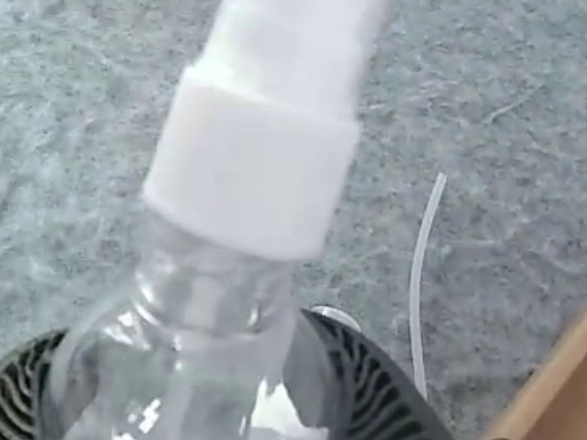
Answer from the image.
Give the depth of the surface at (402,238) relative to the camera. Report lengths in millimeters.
Roughly 274 mm.
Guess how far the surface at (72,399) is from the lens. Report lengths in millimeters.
Roughly 106 mm.
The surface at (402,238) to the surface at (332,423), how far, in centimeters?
Roughly 17.3 cm.
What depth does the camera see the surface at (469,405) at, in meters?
Roughly 0.237 m.
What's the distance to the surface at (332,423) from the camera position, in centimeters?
Roughly 10.5 cm.
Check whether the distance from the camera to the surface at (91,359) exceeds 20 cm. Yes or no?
No.
